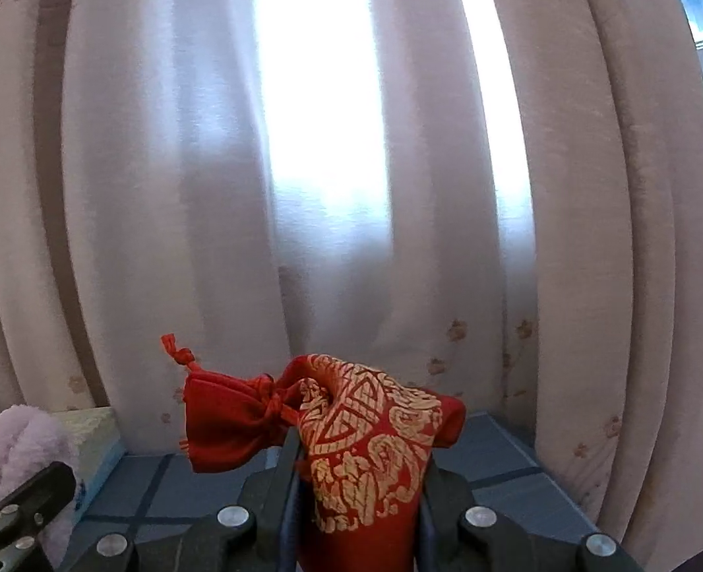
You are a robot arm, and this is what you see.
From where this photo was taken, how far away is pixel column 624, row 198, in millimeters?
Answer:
In camera coordinates, pixel column 624, row 198 has a depth of 210 millimeters.
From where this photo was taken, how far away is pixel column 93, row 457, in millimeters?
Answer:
In camera coordinates, pixel column 93, row 457 has a depth of 273 millimeters.
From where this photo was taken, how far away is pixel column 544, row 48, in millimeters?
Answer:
In camera coordinates, pixel column 544, row 48 has a depth of 214 millimeters.
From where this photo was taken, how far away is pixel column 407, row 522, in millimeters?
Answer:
In camera coordinates, pixel column 407, row 522 has a depth of 78 millimeters.
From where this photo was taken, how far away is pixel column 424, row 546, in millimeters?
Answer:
In camera coordinates, pixel column 424, row 546 has a depth of 71 millimeters.
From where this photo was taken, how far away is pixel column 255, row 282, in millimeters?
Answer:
In camera coordinates, pixel column 255, row 282 has a depth of 317 millimeters.
